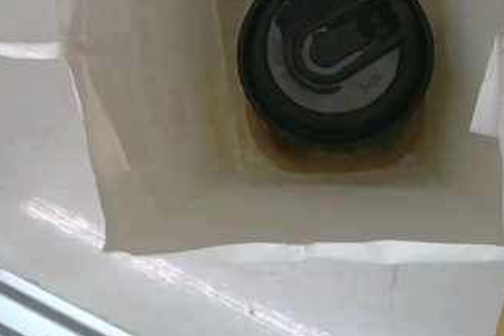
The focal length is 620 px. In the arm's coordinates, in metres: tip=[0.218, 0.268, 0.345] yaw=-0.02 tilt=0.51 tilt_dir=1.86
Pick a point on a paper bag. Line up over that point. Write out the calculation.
Paper bag: pixel (148, 32)
Where the gripper would land: (274, 211)
Error right in the image: about -0.054 m
Error up in the image: about 0.061 m
Image right, in the arm's axes = (cos(yaw), sin(yaw)) = (cos(-0.02), sin(-0.02)) = (1.000, -0.020)
Image up, in the arm's axes = (-sin(yaw), cos(yaw)) = (0.020, 1.000)
Move = error right * image right + error up * image up = -0.054 * (1.000, -0.020) + 0.061 * (0.020, 1.000) = (-0.053, 0.062) m
Goal = tip + move = (0.218, 0.268) + (-0.053, 0.062) = (0.165, 0.330) m
Distance to move = sqrt((-0.053)^2 + 0.062^2) = 0.082 m
Already lined up (within 0.02 m)? 0.082 >= 0.02, so no
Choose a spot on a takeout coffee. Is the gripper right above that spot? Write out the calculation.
Takeout coffee: pixel (337, 54)
Where the gripper would land: (274, 211)
Error right in the image: about 0.021 m
Error up in the image: about 0.055 m
Image right, in the arm's axes = (cos(yaw), sin(yaw)) = (cos(-0.02), sin(-0.02)) = (1.000, -0.020)
Image up, in the arm's axes = (-sin(yaw), cos(yaw)) = (0.020, 1.000)
Move = error right * image right + error up * image up = 0.021 * (1.000, -0.020) + 0.055 * (0.020, 1.000) = (0.022, 0.055) m
Goal = tip + move = (0.218, 0.268) + (0.022, 0.055) = (0.240, 0.323) m
Distance to move = sqrt(0.022^2 + 0.055^2) = 0.059 m
Lined up (within 0.02 m)? 0.059 >= 0.02, so no
